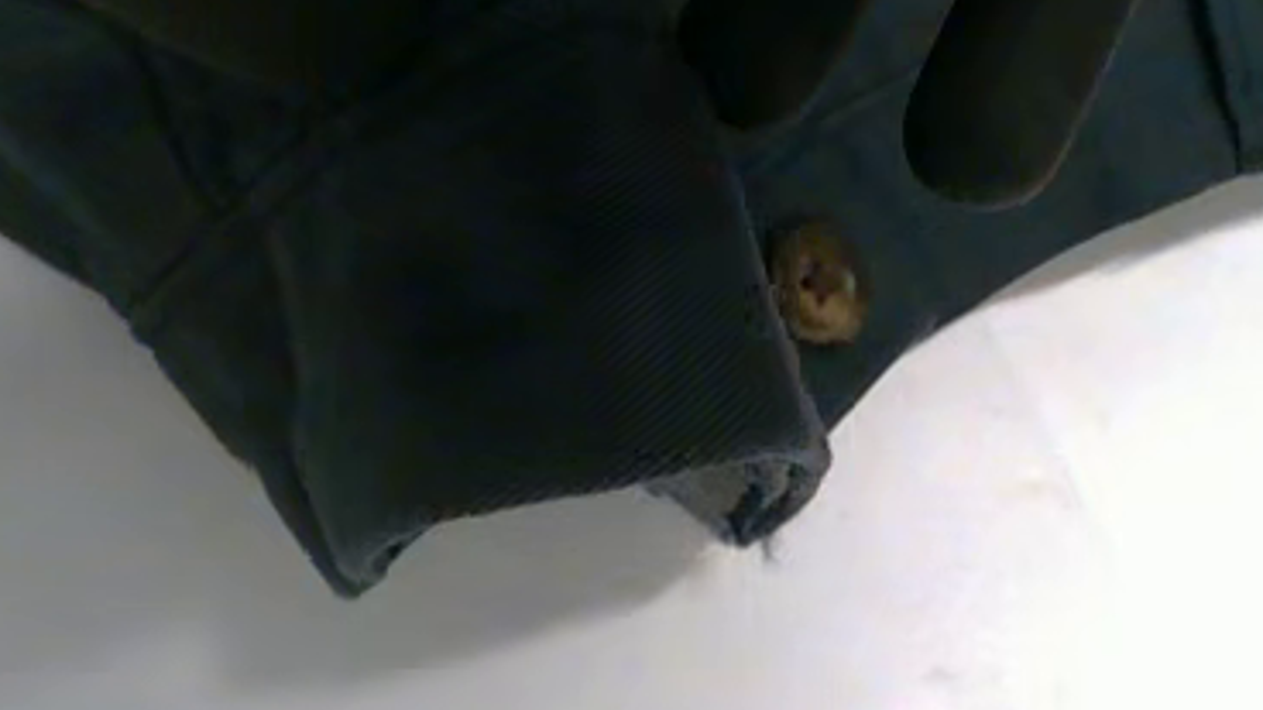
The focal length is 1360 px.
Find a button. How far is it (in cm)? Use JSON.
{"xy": [818, 282], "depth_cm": 22.2}
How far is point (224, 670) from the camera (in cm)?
15.3
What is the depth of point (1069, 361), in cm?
25.1
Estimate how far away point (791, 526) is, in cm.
20.3
